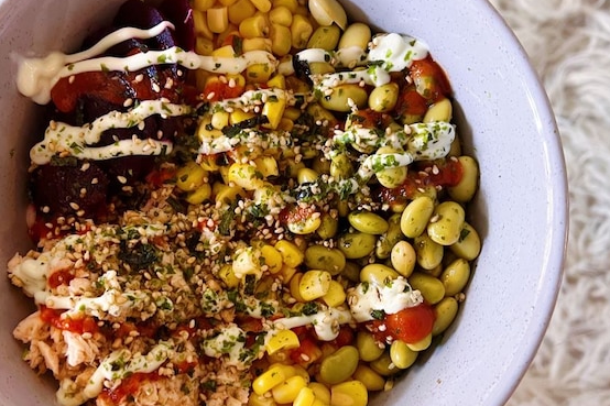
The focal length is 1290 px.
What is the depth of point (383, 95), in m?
0.392
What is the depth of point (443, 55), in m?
0.392
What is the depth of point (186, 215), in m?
0.396
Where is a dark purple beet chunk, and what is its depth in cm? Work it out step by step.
Pixel: (69, 189)
Endpoints: (31, 188), (107, 189)
Span in pixels = sqrt((107 - 31)**2 + (189 - 188)**2) = 76 px
Actual span ~ 2.3 cm
Distance = focal length * actual span / span in pixels = 1290 * 2.3 / 76 = 39.0 cm
